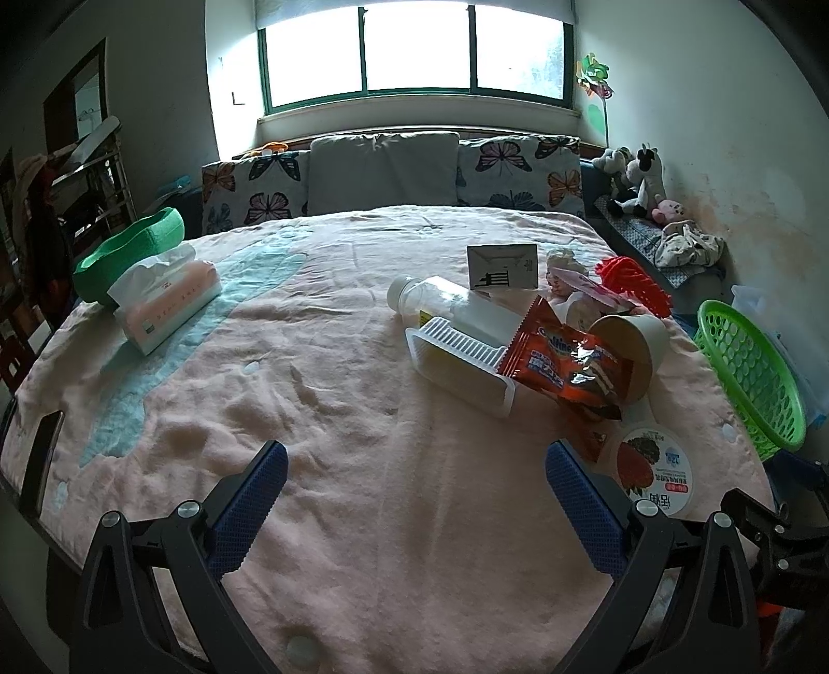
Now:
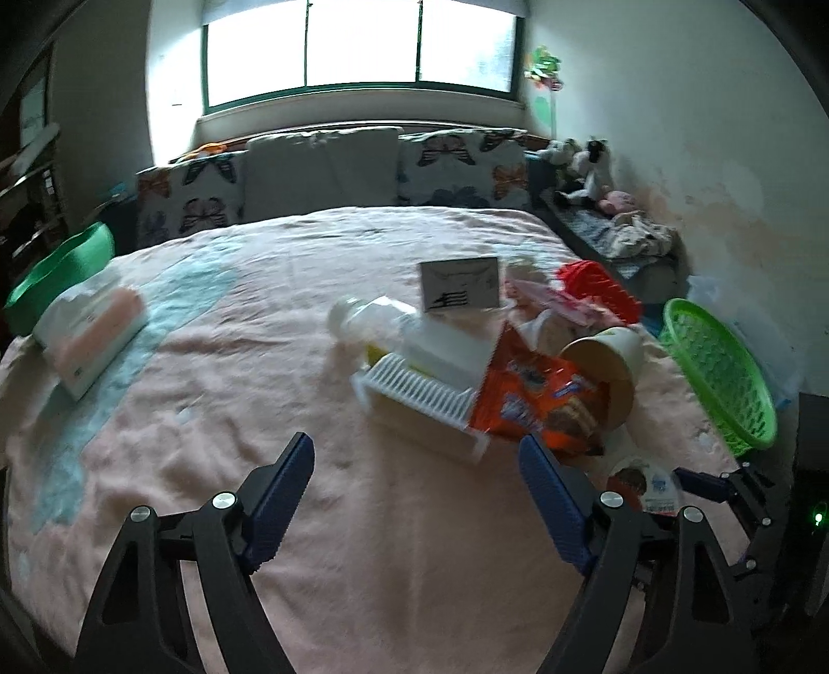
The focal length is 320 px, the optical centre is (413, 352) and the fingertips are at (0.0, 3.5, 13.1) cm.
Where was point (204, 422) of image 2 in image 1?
[269, 372]
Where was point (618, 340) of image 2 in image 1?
[641, 320]
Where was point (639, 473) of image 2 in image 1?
[652, 443]
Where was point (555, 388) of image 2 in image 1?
[579, 355]
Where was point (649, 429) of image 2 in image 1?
[672, 410]
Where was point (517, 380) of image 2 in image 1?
[544, 342]
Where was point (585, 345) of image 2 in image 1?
[610, 321]
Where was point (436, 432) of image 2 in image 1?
[473, 385]
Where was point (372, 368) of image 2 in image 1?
[423, 326]
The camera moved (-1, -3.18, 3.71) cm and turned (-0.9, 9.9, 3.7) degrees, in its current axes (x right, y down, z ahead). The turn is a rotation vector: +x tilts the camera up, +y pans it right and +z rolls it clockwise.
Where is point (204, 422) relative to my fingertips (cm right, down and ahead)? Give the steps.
In image 1: (269, 372)
Lens distortion: too large to triangulate
Depth by eye ≈ 21.2 cm
Right of the camera ≈ -16.7 cm
Down from the camera ≈ 5.6 cm
Offset = (right, down, depth) - fingertips = (-16.7, 5.6, 21.2) - (0.0, 3.5, 13.1) = (-16.7, 2.1, 8.1) cm
Between the fingers? no
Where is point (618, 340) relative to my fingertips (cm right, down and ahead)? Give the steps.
In image 1: (641, 320)
Lens distortion: too large to triangulate
Depth by eye ≈ 20.7 cm
Right of the camera ≈ 15.7 cm
Down from the camera ≈ -1.0 cm
Offset = (right, down, depth) - fingertips = (15.7, -1.0, 20.7) - (0.0, 3.5, 13.1) = (15.7, -4.5, 7.6) cm
Between the fingers? no
